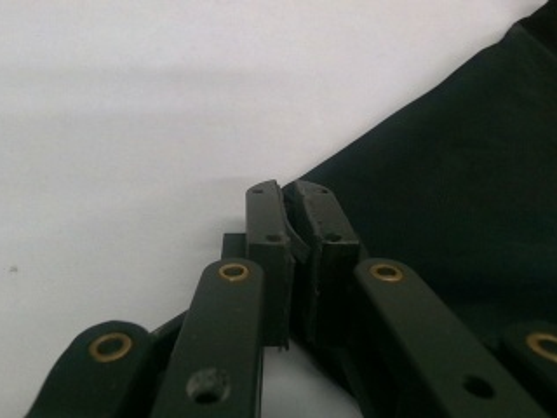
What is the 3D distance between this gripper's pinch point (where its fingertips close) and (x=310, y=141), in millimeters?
39

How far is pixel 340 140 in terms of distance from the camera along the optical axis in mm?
138

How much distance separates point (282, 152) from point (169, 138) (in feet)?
0.125

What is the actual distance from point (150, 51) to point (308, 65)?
0.201 feet

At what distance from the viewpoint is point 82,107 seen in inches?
4.67

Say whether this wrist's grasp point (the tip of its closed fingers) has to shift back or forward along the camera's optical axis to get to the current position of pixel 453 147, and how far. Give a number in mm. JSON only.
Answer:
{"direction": "forward", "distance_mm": 20}

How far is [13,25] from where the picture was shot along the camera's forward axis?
12.6 cm

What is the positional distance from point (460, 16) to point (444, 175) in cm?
11.3

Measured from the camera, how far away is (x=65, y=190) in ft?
0.344

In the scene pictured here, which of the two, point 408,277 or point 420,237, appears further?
point 420,237

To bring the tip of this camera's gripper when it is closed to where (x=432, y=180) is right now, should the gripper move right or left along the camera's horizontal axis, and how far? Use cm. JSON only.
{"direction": "right", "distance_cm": 4.8}

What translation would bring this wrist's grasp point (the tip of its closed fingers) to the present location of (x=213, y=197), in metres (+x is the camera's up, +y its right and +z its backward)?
(0.011, -0.020, -0.002)

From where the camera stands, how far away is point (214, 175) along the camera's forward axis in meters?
0.119

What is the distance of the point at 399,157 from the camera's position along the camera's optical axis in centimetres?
12.5

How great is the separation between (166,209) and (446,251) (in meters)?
0.080

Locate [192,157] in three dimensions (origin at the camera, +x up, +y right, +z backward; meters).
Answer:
(0.017, -0.028, -0.120)

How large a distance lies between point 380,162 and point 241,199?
4.5 centimetres

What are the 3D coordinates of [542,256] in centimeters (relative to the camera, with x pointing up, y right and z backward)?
(-1.4, 7.4, -11.3)

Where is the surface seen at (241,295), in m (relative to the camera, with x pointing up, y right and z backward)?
(-0.015, -0.007, -0.065)

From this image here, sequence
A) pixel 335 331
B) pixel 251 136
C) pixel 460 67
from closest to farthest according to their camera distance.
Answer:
pixel 335 331 → pixel 251 136 → pixel 460 67

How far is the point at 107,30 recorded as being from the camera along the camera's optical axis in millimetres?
135

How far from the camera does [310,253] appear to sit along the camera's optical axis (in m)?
0.083

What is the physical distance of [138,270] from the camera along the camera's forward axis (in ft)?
0.328

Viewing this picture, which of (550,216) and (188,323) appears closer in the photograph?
(188,323)

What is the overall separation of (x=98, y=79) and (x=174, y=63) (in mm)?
28

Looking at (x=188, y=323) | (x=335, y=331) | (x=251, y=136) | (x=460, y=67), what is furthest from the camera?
(x=460, y=67)

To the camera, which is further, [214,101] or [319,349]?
[214,101]
